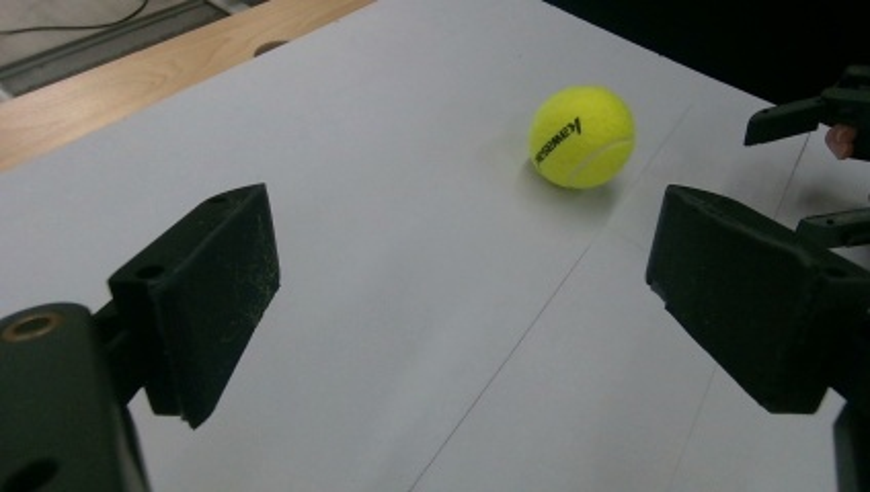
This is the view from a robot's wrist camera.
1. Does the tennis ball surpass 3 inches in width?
No
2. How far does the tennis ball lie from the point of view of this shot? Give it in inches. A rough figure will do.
10 inches
